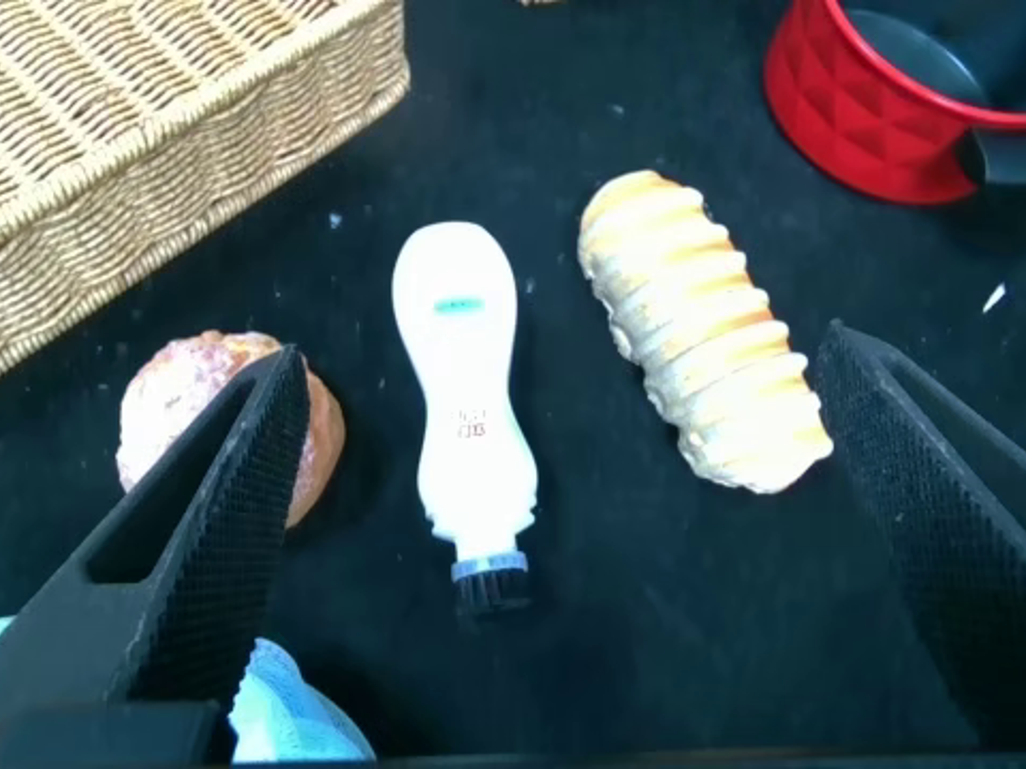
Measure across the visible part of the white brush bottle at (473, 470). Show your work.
Physical size ≈ 14.8 cm
Edges: (446, 222), (489, 608)
Size in the image = √((489 − 446)² + (608 − 222)²) = 388 px
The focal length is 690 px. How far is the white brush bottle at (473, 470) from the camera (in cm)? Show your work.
Depth = focal length × physical size ÷ size in the image = 690 × 14.8 ÷ 388 = 26.3 cm
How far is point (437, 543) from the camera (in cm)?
26.1
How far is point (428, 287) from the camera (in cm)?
26.4
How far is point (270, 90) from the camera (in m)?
0.268
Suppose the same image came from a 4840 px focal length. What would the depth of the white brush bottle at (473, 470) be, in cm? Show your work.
Depth = focal length × physical size ÷ size in the image = 4840 × 14.8 ÷ 388 = 184.6 cm
